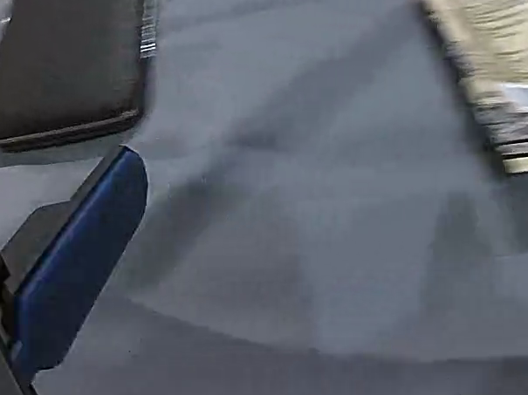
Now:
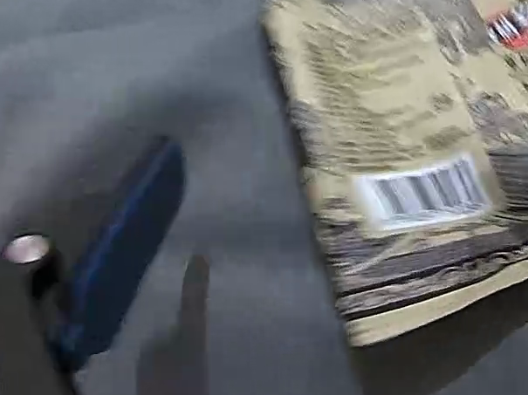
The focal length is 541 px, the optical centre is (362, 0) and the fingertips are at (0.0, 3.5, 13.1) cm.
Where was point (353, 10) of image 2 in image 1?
out of view
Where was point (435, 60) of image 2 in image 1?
out of view
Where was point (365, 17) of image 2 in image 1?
out of view
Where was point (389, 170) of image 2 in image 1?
[518, 83]
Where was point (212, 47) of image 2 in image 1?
[378, 19]
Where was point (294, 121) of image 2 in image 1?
[451, 53]
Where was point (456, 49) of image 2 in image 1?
out of view
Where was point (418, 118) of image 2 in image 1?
out of view
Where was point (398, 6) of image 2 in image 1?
out of view
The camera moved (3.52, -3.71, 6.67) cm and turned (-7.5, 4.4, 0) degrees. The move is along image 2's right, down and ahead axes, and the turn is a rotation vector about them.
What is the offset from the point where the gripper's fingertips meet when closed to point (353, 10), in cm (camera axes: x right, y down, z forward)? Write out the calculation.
In image 1: out of view, so can't triangulate
Estimated depth ≈ 16.1 cm
Right of the camera = (x - centre x) · depth / focal length = (353 - 362) · 16.1 / 541 = -0.3 cm
Down from the camera = (y - centre y) · depth / focal length = (10 - 0) · 16.1 / 541 = 0.3 cm
Offset = (right, down, depth) - fingertips = (-0.3, 0.3, 16.1) - (0.0, 3.5, 13.1) = (-0.3, -3.2, 3.0) cm
Would closing now pinch that exact spot? no
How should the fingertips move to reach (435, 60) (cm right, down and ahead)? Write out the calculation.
In image 1: out of view, so can't triangulate
Estimated depth ≈ 15.0 cm
Right of the camera = (x - centre x) · depth / focal length = (435 - 362) · 15.0 / 541 = 2.0 cm
Down from the camera = (y - centre y) · depth / focal length = (60 - 0) · 15.0 / 541 = 1.7 cm
Offset = (right, down, depth) - fingertips = (2.0, 1.7, 15.0) - (0.0, 3.5, 13.1) = (2.0, -1.8, 1.9) cm
Would closing now pinch that exact spot? no
